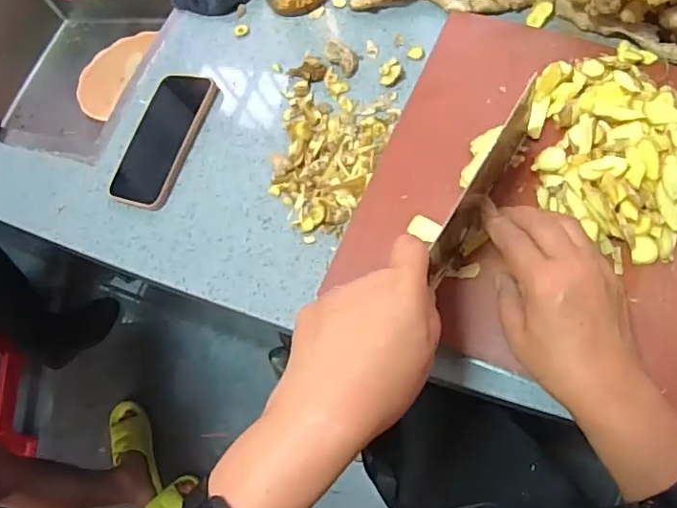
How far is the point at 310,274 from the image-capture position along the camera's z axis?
0.477 m

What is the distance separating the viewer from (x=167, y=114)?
0.579 meters

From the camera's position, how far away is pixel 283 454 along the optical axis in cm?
27.2

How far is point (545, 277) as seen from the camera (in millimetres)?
341

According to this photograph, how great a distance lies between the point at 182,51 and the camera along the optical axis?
2.022 ft

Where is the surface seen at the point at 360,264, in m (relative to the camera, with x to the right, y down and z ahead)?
(0.017, 0.008, 0.449)

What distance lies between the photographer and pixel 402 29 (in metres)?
0.540

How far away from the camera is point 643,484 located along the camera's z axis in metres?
0.302

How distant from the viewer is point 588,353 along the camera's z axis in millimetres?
328

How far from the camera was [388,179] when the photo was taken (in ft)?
1.564

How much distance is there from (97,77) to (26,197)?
13.94 inches

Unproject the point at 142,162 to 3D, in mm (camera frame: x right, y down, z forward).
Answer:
(-197, -93, 563)

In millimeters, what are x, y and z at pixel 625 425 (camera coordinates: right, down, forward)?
(171, 102, 310)
